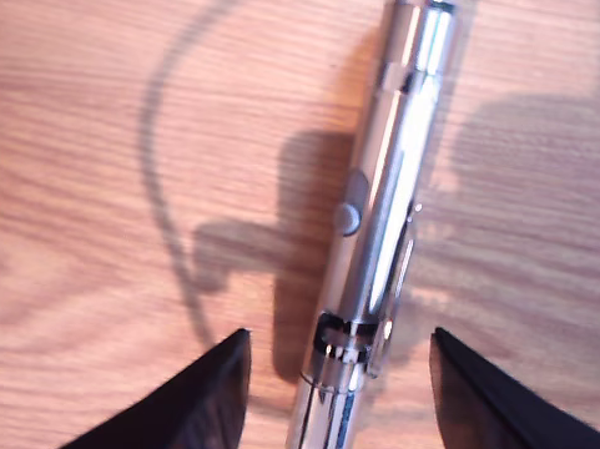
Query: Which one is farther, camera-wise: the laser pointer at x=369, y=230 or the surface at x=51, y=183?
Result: surface at x=51, y=183
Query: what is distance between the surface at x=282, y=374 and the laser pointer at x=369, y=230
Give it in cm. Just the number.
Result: 5.2
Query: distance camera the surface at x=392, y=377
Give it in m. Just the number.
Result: 0.146
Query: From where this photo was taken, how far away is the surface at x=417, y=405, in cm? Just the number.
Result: 14.6
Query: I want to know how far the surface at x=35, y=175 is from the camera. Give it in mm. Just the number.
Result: 158
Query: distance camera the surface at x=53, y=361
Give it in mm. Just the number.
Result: 168
